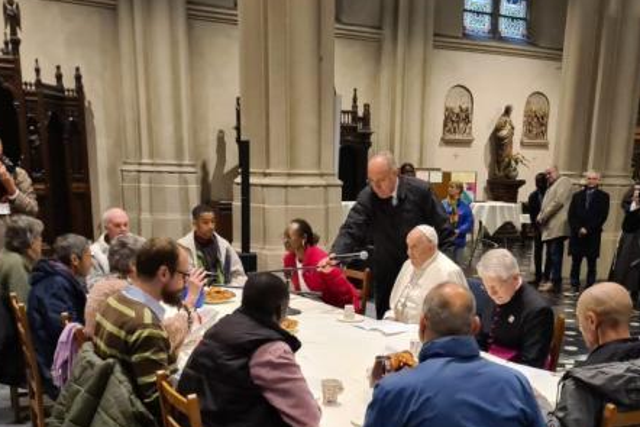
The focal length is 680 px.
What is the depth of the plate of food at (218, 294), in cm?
431.2
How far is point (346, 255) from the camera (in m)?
4.41
